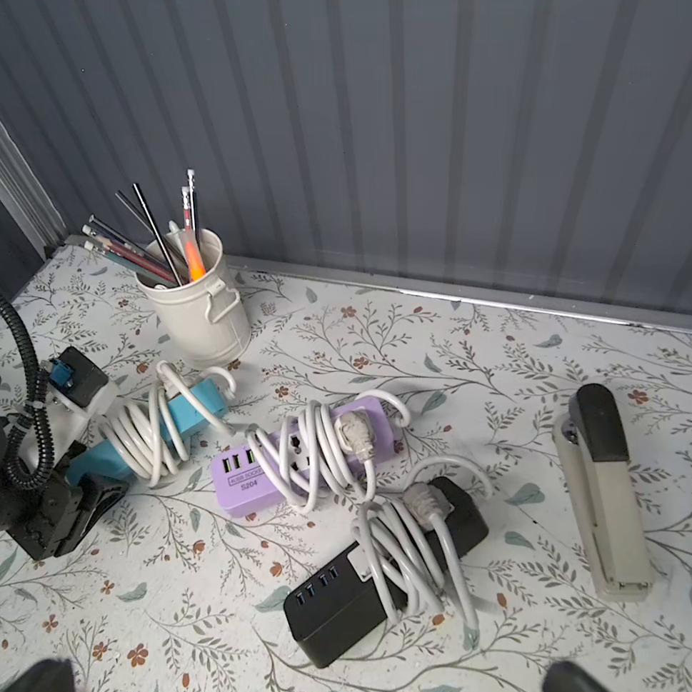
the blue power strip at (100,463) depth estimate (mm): 436
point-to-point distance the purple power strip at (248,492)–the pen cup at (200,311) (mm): 187
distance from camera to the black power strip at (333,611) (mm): 336
